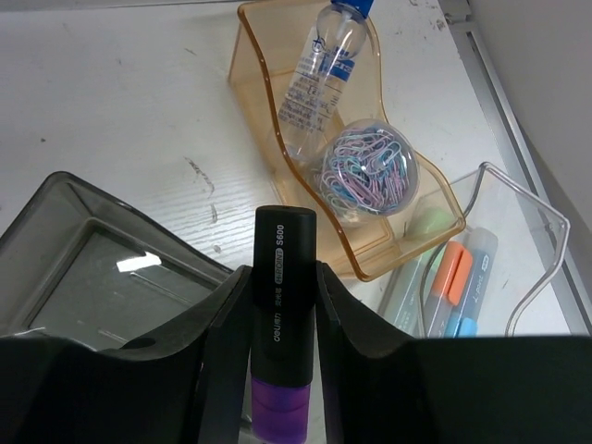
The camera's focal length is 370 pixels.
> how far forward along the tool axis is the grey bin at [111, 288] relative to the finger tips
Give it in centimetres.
The grey bin at [111, 288]: 2.2 centimetres.
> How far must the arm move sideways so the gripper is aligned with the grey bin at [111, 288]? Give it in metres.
Close to 0.098 metres left.
